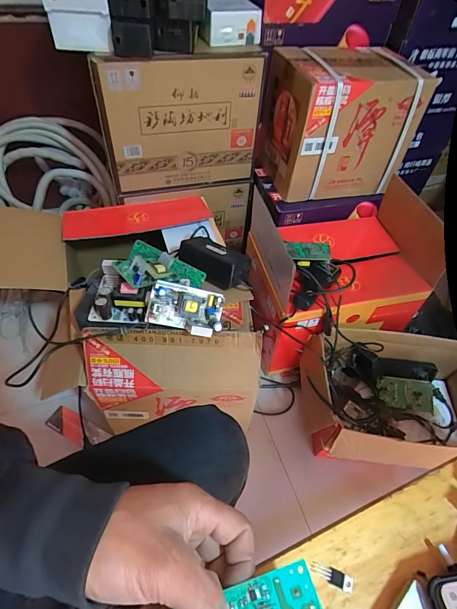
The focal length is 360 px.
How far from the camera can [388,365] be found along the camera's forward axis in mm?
912

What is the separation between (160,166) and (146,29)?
0.30 meters

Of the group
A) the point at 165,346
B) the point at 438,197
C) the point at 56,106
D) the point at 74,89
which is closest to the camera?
the point at 165,346

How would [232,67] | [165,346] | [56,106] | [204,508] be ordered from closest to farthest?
[204,508] < [165,346] < [232,67] < [56,106]

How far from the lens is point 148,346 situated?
0.61 meters

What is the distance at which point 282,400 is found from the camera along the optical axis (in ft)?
3.06

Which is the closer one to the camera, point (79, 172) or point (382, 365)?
point (382, 365)

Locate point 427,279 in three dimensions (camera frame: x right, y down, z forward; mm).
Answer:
(465, -58, 831)

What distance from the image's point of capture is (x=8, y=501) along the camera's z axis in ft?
0.68

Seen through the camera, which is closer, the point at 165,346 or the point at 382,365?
the point at 165,346

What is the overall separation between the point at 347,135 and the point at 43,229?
2.463 ft

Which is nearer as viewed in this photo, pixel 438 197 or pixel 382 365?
pixel 382 365

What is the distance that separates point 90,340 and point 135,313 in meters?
0.09

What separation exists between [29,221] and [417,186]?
1.25 m

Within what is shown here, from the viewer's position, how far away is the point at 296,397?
3.079 ft

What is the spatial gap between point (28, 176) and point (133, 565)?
51.35 inches

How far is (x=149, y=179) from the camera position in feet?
3.08

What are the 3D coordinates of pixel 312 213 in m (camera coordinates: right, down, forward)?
(0.222, -0.242, 0.942)

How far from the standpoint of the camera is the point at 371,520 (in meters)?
0.29

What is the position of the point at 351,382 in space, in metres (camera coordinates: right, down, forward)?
(0.326, 0.207, 0.940)

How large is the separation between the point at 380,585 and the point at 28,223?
928mm

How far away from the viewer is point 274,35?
837mm

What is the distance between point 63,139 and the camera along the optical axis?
3.693 feet
